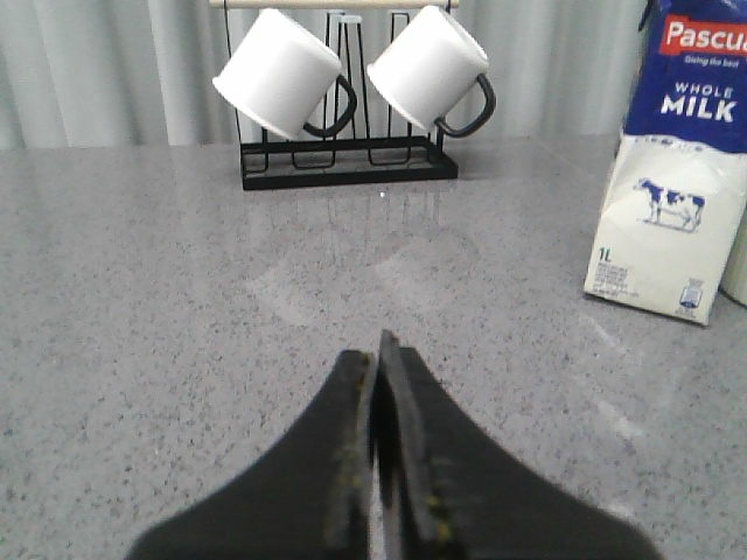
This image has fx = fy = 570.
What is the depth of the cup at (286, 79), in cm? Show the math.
Real size: about 12.0 cm
Endpoints: (239, 46), (347, 122)
Size in the image = sqrt((347 - 239)^2 + (122 - 46)^2) = 132 px
Depth = focal length * real size / size in the image = 570 * 12.0 / 132 = 51.8 cm
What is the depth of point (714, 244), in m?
0.330
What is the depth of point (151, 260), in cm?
43.3
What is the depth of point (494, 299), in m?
0.388
